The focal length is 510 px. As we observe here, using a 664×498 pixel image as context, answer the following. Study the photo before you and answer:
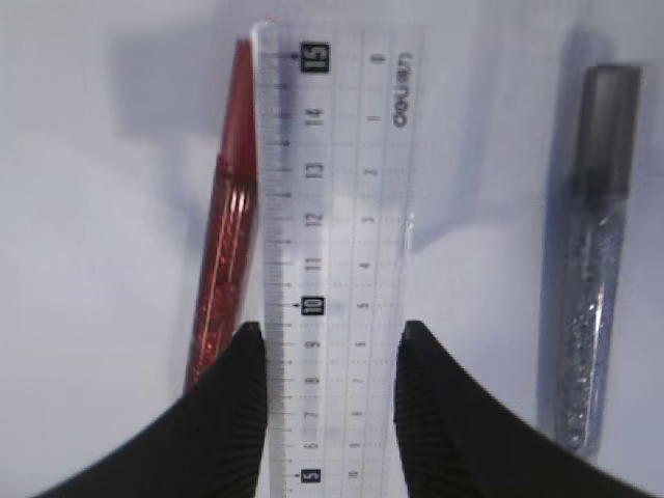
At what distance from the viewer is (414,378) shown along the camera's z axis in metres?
0.10

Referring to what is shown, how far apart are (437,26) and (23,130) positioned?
123 millimetres

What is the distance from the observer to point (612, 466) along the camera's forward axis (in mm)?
186

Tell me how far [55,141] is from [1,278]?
5.6 centimetres

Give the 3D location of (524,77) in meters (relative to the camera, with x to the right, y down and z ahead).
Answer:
(0.051, -0.041, 0.137)

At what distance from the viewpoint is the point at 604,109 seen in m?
0.13

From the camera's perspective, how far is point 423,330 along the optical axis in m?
0.11

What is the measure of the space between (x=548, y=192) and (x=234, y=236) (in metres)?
0.09

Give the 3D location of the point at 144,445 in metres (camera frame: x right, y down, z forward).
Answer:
(-0.027, 0.030, 0.072)

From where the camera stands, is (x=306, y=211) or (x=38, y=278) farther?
(x=38, y=278)

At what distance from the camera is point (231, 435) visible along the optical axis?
0.263 feet

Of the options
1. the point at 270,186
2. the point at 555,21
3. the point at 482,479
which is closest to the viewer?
the point at 482,479

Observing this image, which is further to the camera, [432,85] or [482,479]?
[432,85]

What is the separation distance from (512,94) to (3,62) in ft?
0.47

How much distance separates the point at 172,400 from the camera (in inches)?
7.42

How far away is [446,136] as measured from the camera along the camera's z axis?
14.5 cm

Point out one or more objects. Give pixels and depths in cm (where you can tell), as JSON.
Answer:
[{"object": "white tabletop", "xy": [93, 260], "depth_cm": 16.8}, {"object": "transparent ruler", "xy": [334, 206]}]

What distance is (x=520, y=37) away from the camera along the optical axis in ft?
0.44
